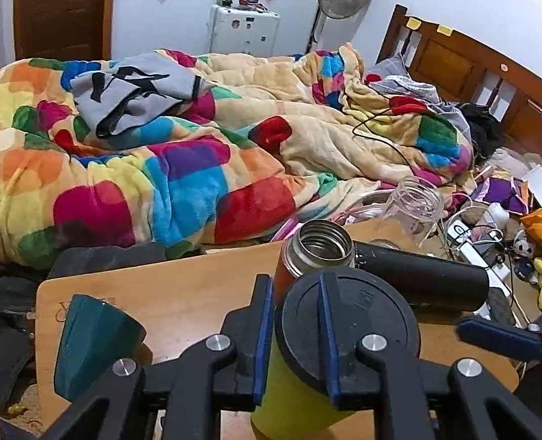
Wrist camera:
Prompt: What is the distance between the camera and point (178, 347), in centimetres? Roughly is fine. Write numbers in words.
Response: twenty-eight centimetres

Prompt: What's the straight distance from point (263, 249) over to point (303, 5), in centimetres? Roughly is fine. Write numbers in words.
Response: two hundred nineteen centimetres

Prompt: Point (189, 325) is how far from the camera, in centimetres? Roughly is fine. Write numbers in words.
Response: thirty centimetres

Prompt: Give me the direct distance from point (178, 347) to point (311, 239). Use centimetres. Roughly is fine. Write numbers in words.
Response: seventeen centimetres

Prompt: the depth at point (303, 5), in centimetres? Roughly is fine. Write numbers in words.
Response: one hundred eighty-eight centimetres

